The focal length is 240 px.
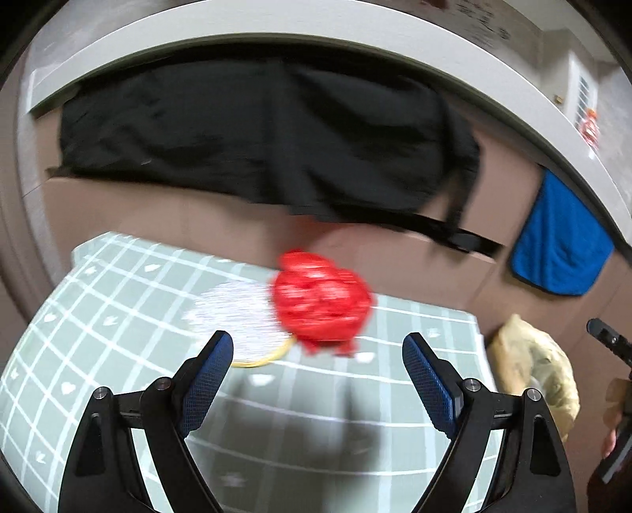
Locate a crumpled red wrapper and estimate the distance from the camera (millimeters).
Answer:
(322,302), 218 millimeters

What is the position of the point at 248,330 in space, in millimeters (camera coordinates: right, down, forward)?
(-72, 67, 241)

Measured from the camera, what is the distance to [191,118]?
200mm

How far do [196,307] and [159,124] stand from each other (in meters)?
0.221

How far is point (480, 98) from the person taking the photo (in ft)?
0.539

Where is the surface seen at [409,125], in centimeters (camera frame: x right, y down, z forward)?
(8.9, -13.5, 19.2)

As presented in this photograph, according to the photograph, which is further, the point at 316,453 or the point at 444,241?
the point at 444,241

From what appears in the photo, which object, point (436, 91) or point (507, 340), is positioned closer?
point (436, 91)

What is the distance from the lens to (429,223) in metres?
0.271

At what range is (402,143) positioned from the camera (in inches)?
8.23

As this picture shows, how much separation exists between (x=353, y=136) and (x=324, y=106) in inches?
1.64

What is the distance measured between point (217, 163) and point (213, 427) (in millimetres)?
256

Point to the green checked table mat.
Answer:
(99, 347)

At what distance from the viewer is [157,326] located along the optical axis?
21.2 centimetres

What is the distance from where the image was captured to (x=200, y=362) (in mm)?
81

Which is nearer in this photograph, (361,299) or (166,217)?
(361,299)

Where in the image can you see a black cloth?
[256, 130]

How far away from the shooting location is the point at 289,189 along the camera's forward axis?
0.208 meters

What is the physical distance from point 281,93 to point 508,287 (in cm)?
41.8

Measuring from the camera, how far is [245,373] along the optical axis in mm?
202
